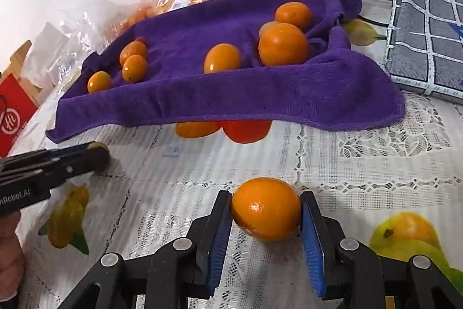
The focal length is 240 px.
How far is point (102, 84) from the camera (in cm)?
25.0
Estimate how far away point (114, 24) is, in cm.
39.1
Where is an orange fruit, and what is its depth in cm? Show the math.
Position in the image: (266, 207)
Edge pixels: (266, 177), (266, 241)
Size in pixels = 241 - 177 = 64 px
Physical size: about 2.9 cm
Distance = focal length * physical size / size in pixels = 240 * 2.9 / 64 = 10.9 cm
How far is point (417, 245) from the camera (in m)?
0.097
